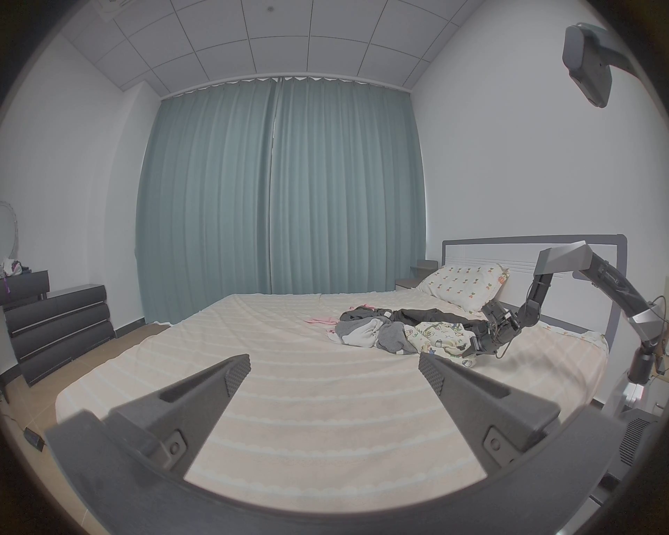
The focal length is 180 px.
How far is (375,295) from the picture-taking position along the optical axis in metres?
1.43

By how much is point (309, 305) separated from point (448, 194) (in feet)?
5.24

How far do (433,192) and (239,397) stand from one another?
2161 mm

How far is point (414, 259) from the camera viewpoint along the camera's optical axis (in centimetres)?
195.4

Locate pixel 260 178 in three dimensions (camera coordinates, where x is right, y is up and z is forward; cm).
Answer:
(-71.3, 86.2, 157.9)

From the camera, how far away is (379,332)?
0.64m

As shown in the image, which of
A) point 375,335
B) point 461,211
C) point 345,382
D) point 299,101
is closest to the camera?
point 345,382

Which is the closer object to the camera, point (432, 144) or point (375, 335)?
point (375, 335)

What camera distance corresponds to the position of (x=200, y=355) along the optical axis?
51.9cm

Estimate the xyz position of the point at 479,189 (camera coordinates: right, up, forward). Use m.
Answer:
(1.129, 0.597, 1.090)

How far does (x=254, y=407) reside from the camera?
334 millimetres

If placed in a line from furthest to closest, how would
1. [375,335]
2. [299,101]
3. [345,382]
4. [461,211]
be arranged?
1. [299,101]
2. [461,211]
3. [375,335]
4. [345,382]

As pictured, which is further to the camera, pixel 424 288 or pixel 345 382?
pixel 424 288

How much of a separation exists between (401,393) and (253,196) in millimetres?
1830

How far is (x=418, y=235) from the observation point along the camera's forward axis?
6.266 feet

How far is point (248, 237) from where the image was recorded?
161.7 centimetres

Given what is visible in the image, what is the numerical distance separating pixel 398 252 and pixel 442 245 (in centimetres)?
47.2

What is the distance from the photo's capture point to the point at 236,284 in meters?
1.64

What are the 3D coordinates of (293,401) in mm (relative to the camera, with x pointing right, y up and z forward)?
(-98, -326, 372)

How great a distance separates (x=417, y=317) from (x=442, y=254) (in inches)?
44.25

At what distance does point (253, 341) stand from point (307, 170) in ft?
5.22

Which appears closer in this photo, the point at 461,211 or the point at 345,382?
the point at 345,382

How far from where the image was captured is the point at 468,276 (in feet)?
3.60
